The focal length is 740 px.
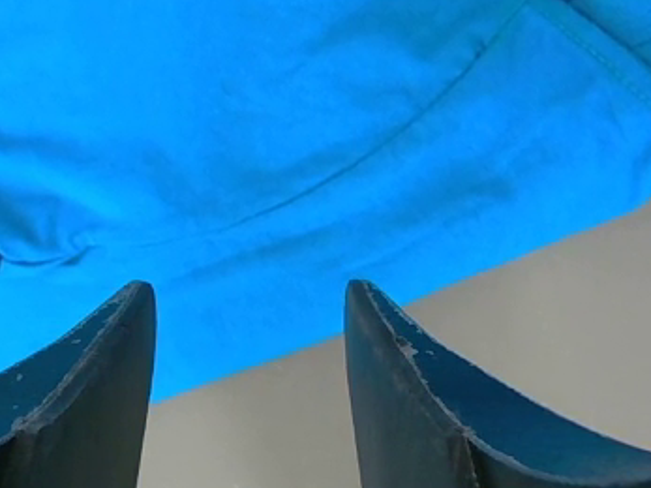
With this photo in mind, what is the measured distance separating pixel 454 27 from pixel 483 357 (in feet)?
0.343

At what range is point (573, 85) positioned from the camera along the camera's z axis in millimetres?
190

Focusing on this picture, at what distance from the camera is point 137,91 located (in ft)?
0.797

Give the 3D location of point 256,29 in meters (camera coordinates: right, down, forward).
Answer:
(-0.021, -0.065, 0.219)

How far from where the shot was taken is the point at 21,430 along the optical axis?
74 mm

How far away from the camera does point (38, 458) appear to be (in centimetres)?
6.8

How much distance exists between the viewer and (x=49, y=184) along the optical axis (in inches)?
10.66

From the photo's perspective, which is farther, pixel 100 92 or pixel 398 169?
pixel 100 92

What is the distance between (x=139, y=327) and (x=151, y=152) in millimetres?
138

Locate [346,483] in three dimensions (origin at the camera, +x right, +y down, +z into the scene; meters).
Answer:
(0.007, 0.088, 0.278)

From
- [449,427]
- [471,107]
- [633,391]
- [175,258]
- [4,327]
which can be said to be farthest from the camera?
[4,327]

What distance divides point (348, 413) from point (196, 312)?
6.5cm

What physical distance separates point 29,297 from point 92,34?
0.372ft

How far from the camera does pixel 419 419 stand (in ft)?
0.280

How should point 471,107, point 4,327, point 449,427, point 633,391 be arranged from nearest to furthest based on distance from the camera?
point 449,427 < point 471,107 < point 633,391 < point 4,327

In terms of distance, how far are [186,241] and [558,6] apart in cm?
14.2

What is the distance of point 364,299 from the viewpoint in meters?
0.132

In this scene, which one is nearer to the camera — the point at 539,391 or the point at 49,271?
the point at 539,391

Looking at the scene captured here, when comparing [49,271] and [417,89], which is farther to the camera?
[49,271]

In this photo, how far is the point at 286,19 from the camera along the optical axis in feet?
0.703

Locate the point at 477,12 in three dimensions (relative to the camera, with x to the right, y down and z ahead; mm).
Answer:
(40, -61, 193)

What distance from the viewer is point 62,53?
0.814 feet

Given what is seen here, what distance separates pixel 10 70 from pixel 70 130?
0.033 meters
